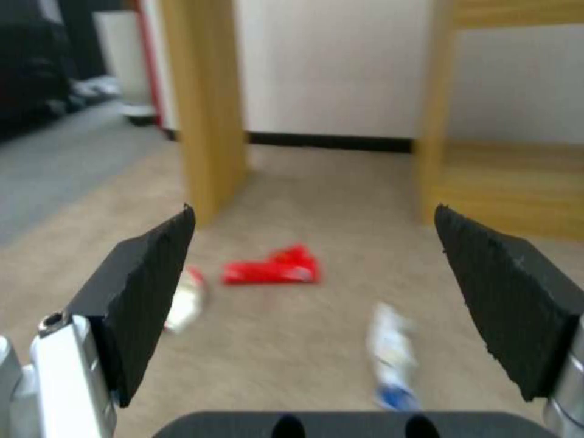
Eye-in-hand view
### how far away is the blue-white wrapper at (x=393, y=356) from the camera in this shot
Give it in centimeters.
~48.1cm

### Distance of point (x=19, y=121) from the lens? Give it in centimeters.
~169.5cm

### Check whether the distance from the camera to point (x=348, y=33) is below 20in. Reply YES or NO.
NO

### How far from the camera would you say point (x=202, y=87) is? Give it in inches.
~33.1in

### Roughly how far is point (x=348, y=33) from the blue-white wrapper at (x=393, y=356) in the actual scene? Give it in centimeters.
~100.9cm

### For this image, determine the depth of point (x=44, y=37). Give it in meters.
~1.758m

